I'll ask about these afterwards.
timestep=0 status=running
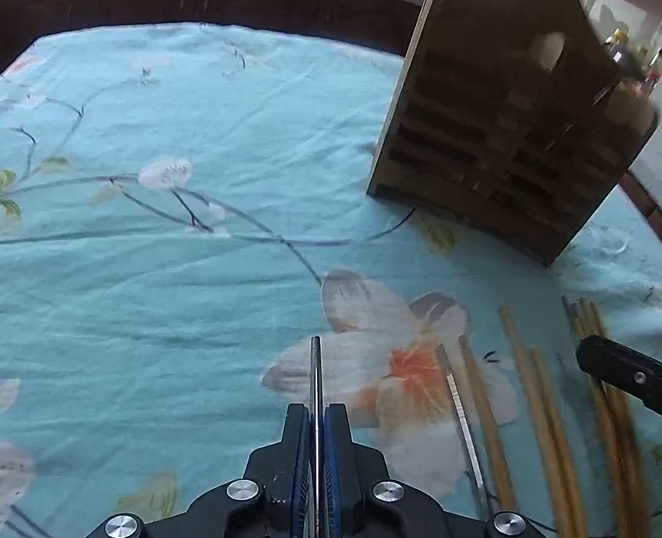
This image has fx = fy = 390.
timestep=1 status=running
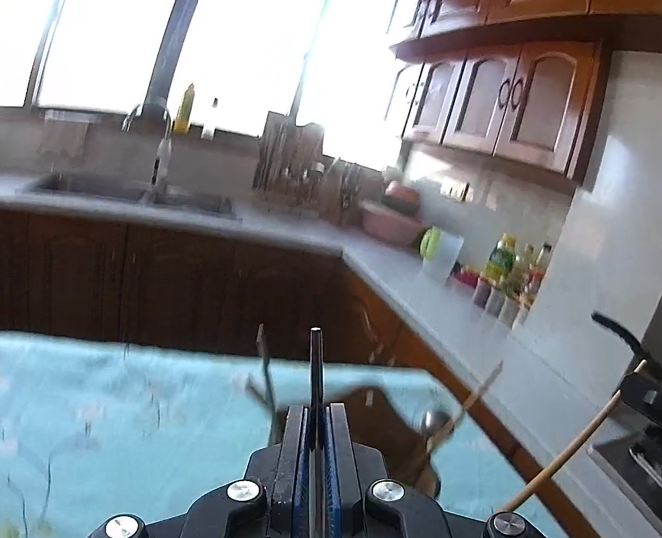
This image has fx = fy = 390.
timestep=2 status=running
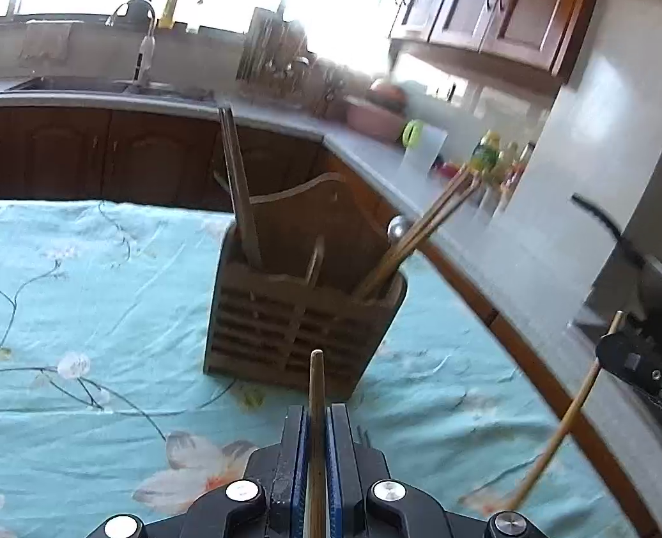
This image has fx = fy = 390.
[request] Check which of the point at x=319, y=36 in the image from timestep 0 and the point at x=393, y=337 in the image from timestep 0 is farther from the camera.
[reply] Between the point at x=319, y=36 in the image from timestep 0 and the point at x=393, y=337 in the image from timestep 0, the more distant from the lens is the point at x=319, y=36 in the image from timestep 0.
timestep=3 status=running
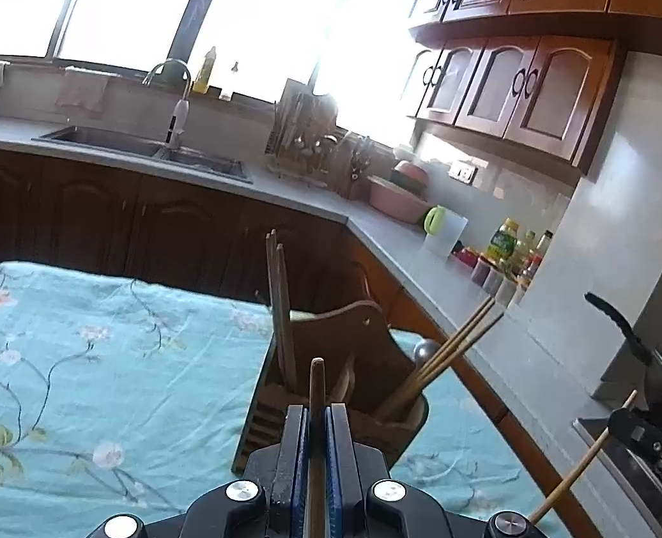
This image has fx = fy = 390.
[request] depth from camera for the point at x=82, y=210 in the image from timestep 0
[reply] The estimated depth of the point at x=82, y=210 in the image from timestep 0 from the camera is 0.172 m.
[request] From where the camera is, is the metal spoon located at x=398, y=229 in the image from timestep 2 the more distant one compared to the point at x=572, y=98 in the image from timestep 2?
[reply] no
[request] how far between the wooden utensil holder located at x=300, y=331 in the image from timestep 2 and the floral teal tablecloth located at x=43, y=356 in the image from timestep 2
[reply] The actual distance between the wooden utensil holder located at x=300, y=331 in the image from timestep 2 and the floral teal tablecloth located at x=43, y=356 in the image from timestep 2 is close to 0.232 m.
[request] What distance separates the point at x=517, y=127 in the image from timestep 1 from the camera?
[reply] The camera is separated from the point at x=517, y=127 in the image from timestep 1 by 1.033 m.
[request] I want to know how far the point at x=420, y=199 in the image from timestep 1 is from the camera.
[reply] The camera sees the point at x=420, y=199 in the image from timestep 1 at a depth of 1.800 m.
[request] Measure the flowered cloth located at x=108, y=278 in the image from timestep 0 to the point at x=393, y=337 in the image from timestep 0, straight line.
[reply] The real-world distance between the flowered cloth located at x=108, y=278 in the image from timestep 0 and the point at x=393, y=337 in the image from timestep 0 is approximately 0.128 m.
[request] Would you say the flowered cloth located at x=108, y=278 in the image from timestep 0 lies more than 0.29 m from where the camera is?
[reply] no
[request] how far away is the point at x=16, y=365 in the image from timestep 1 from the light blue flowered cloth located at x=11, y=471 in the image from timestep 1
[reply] The distance of the light blue flowered cloth located at x=11, y=471 in the image from timestep 1 from the point at x=16, y=365 in the image from timestep 1 is about 0.191 m.
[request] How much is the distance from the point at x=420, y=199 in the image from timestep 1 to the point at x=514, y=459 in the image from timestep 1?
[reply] Measured in 3D, the distance from the point at x=420, y=199 in the image from timestep 1 to the point at x=514, y=459 in the image from timestep 1 is 1.392 m.
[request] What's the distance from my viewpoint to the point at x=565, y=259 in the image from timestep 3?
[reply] The z-distance from the camera to the point at x=565, y=259 in the image from timestep 3 is 0.904 m.
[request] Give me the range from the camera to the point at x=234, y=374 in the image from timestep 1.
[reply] By my estimate, the point at x=234, y=374 in the image from timestep 1 is 0.570 m from the camera.
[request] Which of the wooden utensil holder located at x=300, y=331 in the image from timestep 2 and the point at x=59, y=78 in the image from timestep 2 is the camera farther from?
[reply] Of the two, the wooden utensil holder located at x=300, y=331 in the image from timestep 2 and the point at x=59, y=78 in the image from timestep 2, the farther is the point at x=59, y=78 in the image from timestep 2.
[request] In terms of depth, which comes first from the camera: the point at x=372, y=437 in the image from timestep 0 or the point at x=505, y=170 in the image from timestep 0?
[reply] Between the point at x=372, y=437 in the image from timestep 0 and the point at x=505, y=170 in the image from timestep 0, the one more in the foreground is the point at x=372, y=437 in the image from timestep 0.
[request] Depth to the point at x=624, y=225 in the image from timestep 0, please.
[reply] Measured from the camera, the point at x=624, y=225 in the image from timestep 0 is 0.359 m away.
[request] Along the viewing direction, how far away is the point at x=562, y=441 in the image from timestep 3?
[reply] The point at x=562, y=441 in the image from timestep 3 appears at a camera distance of 0.504 m.
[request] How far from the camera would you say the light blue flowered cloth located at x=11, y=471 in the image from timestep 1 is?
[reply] By my estimate, the light blue flowered cloth located at x=11, y=471 in the image from timestep 1 is 0.262 m from the camera.
